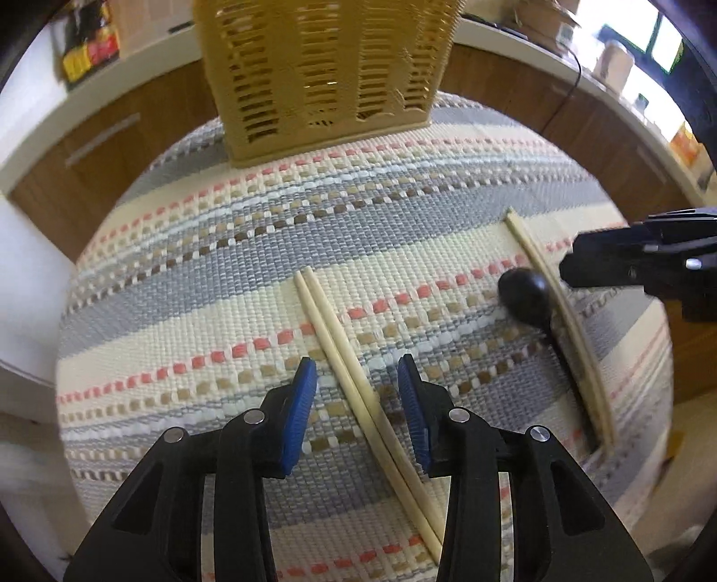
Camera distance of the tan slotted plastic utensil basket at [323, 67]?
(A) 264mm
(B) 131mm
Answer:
B
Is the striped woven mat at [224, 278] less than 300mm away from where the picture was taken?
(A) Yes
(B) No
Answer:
A
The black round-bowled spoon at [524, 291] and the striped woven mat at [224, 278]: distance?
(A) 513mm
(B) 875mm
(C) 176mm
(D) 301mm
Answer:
C
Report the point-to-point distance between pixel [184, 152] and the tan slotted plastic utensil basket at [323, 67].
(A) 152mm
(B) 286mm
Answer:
A
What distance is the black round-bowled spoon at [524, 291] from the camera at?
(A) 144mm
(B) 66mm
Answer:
A
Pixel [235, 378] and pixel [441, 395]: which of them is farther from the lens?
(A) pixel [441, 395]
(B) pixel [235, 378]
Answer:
B
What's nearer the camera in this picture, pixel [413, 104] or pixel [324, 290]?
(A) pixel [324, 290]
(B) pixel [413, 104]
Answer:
A
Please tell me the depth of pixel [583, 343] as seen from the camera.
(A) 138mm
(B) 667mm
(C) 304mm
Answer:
A
